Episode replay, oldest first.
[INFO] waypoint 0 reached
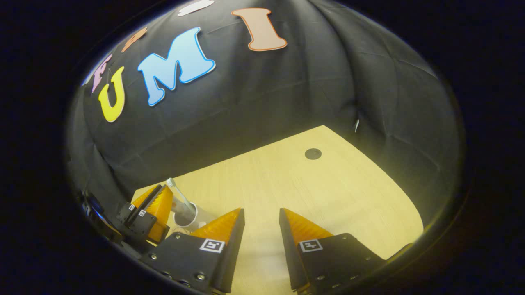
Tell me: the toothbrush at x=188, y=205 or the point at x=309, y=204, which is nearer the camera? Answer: The nearer one is the toothbrush at x=188, y=205.
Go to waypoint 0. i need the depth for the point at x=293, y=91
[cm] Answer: Looks like 44.2 cm.
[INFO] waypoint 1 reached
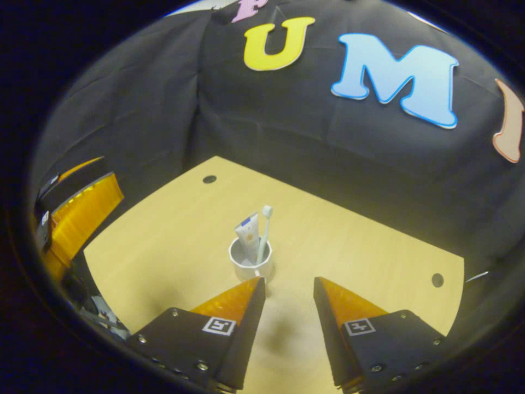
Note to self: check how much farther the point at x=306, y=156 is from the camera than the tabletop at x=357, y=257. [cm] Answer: by 48.2 cm
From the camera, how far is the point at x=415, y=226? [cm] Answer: I'd estimate 101.7 cm.
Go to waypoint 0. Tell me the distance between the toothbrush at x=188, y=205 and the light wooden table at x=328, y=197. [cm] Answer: Best guess: 29.9 cm.
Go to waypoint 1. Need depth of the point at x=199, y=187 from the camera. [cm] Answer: About 129.4 cm from the camera.
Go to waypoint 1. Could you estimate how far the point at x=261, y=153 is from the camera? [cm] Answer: It's roughly 141.7 cm from the lens.
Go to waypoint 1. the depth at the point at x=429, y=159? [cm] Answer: Estimated at 74.5 cm.
